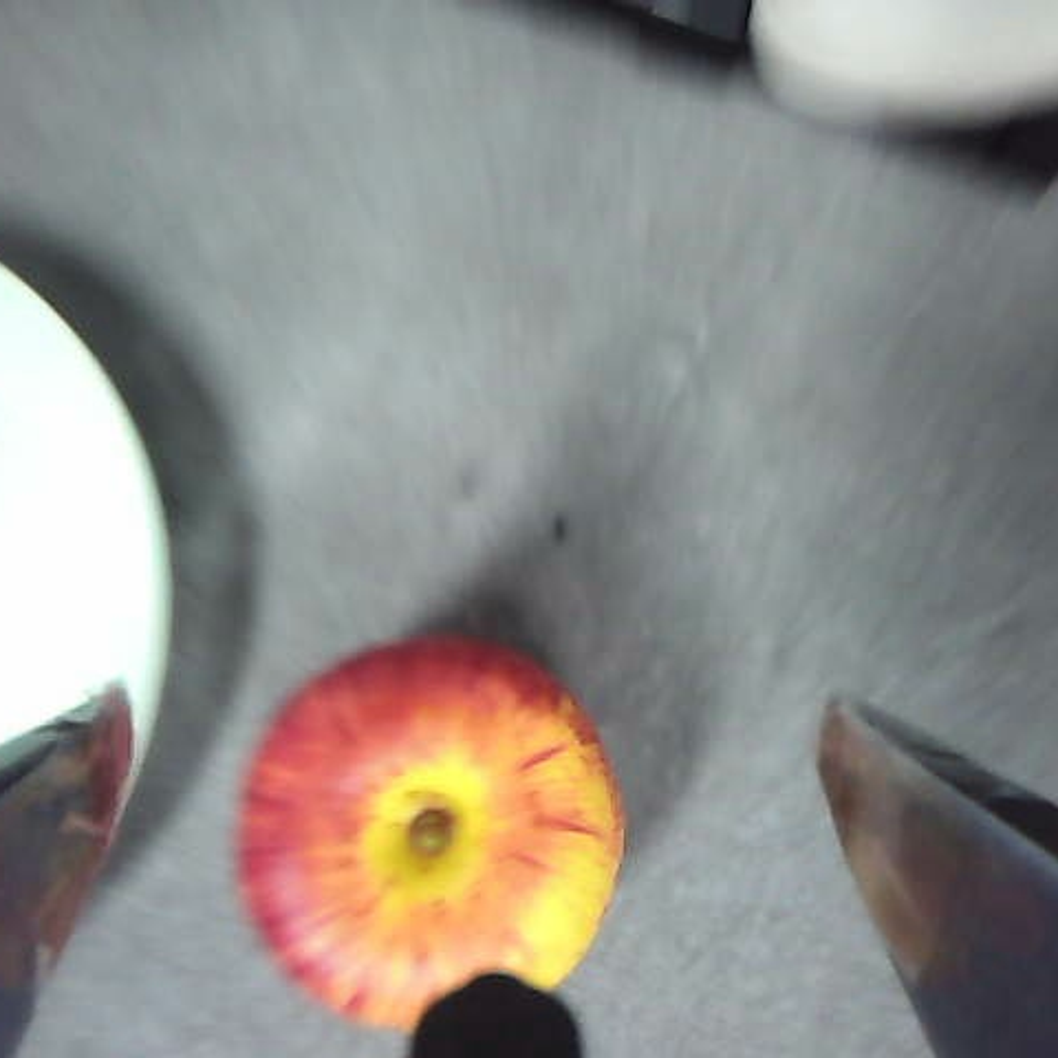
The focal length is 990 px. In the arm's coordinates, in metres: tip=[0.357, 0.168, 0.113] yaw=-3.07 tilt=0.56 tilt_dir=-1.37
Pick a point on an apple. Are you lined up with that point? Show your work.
Apple: at (430, 827)
Where the gripper would land: (496, 716)
Error right in the image: about -0.010 m
Error up in the image: about -0.019 m
Image right, in the arm's axes = (cos(yaw), sin(yaw)) = (cos(-3.07), sin(-3.07)) = (-0.997, -0.072)
Image up, in the arm's axes = (-sin(yaw), cos(yaw)) = (0.072, -0.997)
Move = error right * image right + error up * image up = -0.010 * (-0.997, -0.072) + (-0.019) * (0.072, -0.997) = (0.009, 0.020) m
New position = tip + move = (0.357, 0.168) + (0.009, 0.020) = (0.366, 0.188) m
Distance to move = sqrt(0.009^2 + 0.020^2) = 0.022 m
Lined up (within 0.02 m)? 0.022 >= 0.02, so no
